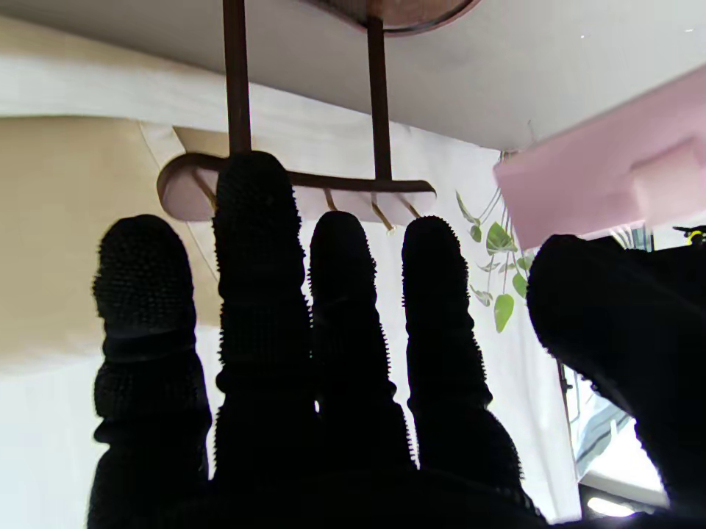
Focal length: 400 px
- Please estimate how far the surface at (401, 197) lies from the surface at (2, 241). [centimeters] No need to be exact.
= 34
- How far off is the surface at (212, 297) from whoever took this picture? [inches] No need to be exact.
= 16
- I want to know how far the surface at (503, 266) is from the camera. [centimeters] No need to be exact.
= 97
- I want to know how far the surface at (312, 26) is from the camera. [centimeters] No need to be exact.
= 37
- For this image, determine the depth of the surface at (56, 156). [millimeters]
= 349
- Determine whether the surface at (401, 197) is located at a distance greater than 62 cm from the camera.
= no
